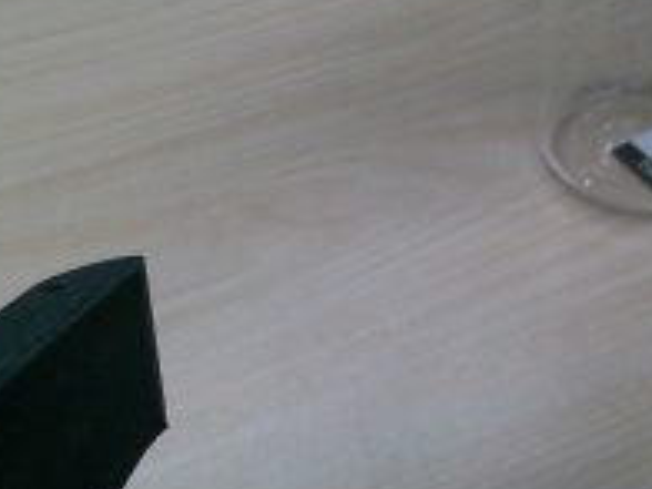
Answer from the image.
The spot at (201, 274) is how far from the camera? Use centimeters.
19.4cm, roughly.
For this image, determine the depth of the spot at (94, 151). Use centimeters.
23.4cm, roughly.
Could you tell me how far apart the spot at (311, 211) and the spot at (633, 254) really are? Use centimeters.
8.6cm or so.
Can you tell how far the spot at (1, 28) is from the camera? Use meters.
0.290m, roughly.
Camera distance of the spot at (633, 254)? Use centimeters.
The depth is 17.0cm.
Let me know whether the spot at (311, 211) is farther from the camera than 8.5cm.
yes
